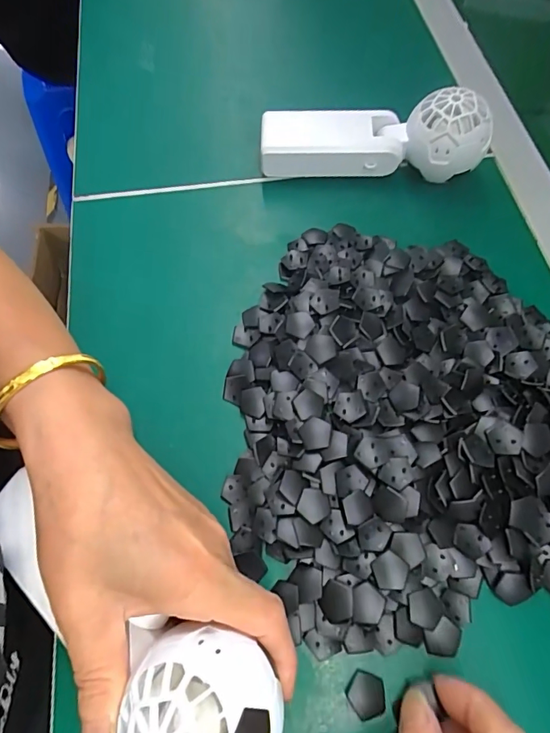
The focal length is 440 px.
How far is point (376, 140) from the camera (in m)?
0.316
